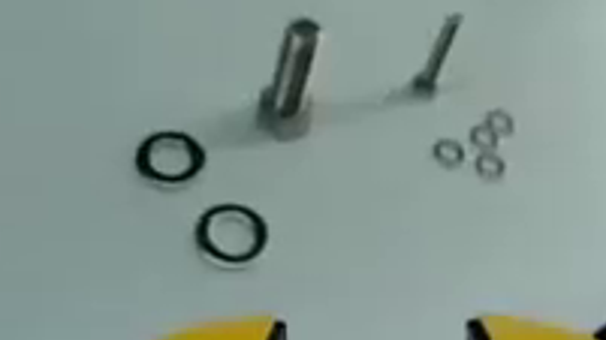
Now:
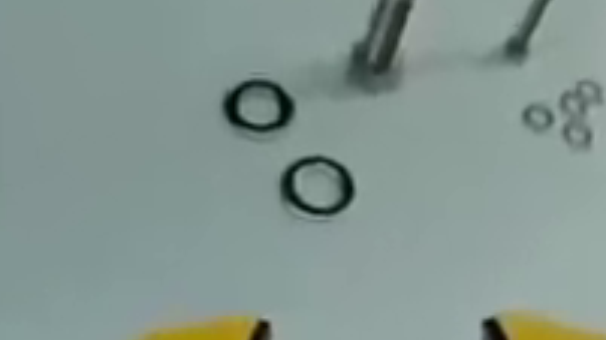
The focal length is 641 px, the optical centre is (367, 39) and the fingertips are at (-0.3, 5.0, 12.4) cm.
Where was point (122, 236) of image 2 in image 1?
[44, 292]
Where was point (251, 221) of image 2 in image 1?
[167, 272]
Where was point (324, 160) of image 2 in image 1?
[236, 207]
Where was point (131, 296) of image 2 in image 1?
out of view
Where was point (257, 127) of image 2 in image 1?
[169, 178]
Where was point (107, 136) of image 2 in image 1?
[24, 193]
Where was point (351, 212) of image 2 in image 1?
[264, 257]
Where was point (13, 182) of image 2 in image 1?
out of view
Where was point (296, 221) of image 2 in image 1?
[211, 269]
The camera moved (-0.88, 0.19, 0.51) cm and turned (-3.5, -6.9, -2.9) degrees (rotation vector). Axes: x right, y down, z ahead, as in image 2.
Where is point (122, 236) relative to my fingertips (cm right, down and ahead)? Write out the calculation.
In image 1: (44, 292)
Lens distortion: too large to triangulate
Depth ≈ 25.7 cm
Right of the camera ≈ -10.8 cm
Down from the camera ≈ 8.7 cm
From the fingertips = (right, down, depth) - fingertips = (-10.8, 8.7, 25.7) - (-0.3, 5.0, 12.4) = (-10.5, 3.7, 13.3) cm
Between the fingers? no
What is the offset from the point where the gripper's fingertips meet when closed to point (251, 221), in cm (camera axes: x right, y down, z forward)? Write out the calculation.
In image 1: (167, 272)
Lens distortion: too large to triangulate
Depth ≈ 27.7 cm
Right of the camera ≈ -5.2 cm
Down from the camera ≈ 8.2 cm
From the fingertips = (right, down, depth) - fingertips = (-5.2, 8.2, 27.7) - (-0.3, 5.0, 12.4) = (-4.9, 3.2, 15.3) cm
Between the fingers? no
